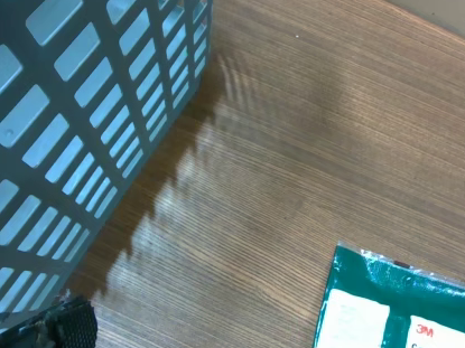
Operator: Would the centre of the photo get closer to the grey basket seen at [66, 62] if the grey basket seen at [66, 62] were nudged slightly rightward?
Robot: Yes
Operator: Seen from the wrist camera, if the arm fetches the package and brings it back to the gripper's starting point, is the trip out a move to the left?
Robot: No
